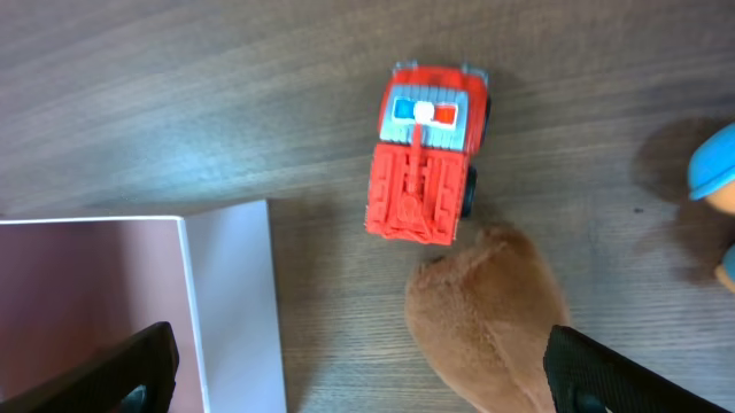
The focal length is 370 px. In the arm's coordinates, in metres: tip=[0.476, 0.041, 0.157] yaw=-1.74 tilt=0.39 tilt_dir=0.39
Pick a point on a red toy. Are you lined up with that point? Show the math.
Red toy: pixel (434, 109)
Where the gripper would land: (417, 232)
Error right in the picture: about 0.013 m
Error up in the picture: about 0.071 m
Picture right, in the arm's axes = (cos(yaw), sin(yaw)) = (cos(-1.74), sin(-1.74)) = (-0.168, -0.986)
Picture up, in the arm's axes = (-sin(yaw), cos(yaw)) = (0.986, -0.168)
Move = error right * picture right + error up * picture up = 0.013 * (-0.168, -0.986) + 0.071 * (0.986, -0.168) = (0.068, -0.025) m
New position = tip + move = (0.476, 0.041) + (0.068, -0.025) = (0.544, 0.016) m
Distance to move = sqrt(0.068^2 + (-0.025)^2) = 0.072 m
Lined up (within 0.02 m)? 0.072 >= 0.02, so no
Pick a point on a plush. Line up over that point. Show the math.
Plush: pixel (486, 305)
Where the gripper would land: (417, 232)
Error right in the picture: about 0.039 m
Error up in the picture: about -0.020 m
Picture right, in the arm's axes = (cos(yaw), sin(yaw)) = (cos(-1.74), sin(-1.74)) = (-0.168, -0.986)
Picture up, in the arm's axes = (-sin(yaw), cos(yaw)) = (0.986, -0.168)
Move = error right * picture right + error up * picture up = 0.039 * (-0.168, -0.986) + (-0.020) * (0.986, -0.168) = (-0.026, -0.035) m
New position = tip + move = (0.476, 0.041) + (-0.026, -0.035) = (0.450, 0.006) m
Distance to move = sqrt((-0.026)^2 + (-0.035)^2) = 0.044 m
Already lined up (within 0.02 m)? 0.044 >= 0.02, so no
